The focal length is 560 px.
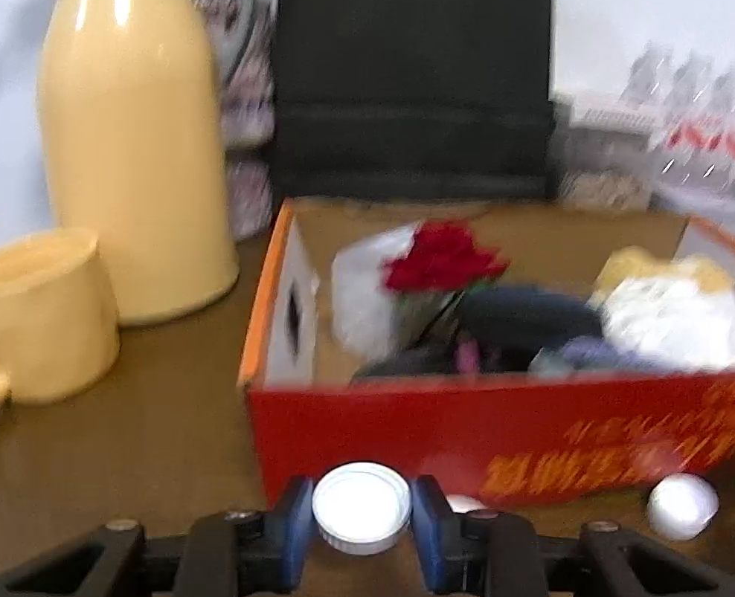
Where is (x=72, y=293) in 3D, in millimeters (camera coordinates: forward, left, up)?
(286, 169, 7)

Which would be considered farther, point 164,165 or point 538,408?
point 164,165

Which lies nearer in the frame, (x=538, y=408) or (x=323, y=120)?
(x=538, y=408)

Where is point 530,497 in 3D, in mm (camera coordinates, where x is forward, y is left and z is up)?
(213, -68, -82)

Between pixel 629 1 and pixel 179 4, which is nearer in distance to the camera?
pixel 179 4

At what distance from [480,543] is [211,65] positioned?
36.2 cm

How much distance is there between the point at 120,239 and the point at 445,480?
0.271 meters

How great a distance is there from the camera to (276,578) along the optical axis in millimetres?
93

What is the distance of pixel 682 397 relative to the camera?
193mm

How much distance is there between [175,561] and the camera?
8.9 cm

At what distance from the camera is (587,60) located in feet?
1.869

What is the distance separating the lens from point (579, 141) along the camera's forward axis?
488 millimetres

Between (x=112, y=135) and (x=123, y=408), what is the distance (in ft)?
0.580

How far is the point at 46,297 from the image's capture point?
10.72 inches

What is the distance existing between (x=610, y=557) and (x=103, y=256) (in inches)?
14.16

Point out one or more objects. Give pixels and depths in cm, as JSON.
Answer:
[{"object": "red flower", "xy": [447, 258], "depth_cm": 25.8}, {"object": "loose white cap", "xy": [683, 507], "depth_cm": 19.8}, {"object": "white bottle cap", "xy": [361, 514], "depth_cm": 14.2}, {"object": "red cardboard box", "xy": [510, 418], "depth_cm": 19.0}, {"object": "yellow mug", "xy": [27, 321], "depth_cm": 26.8}, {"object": "black paper bag", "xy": [413, 46], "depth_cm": 46.7}]

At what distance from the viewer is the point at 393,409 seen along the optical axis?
0.185 meters

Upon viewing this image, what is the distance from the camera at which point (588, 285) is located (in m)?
0.423
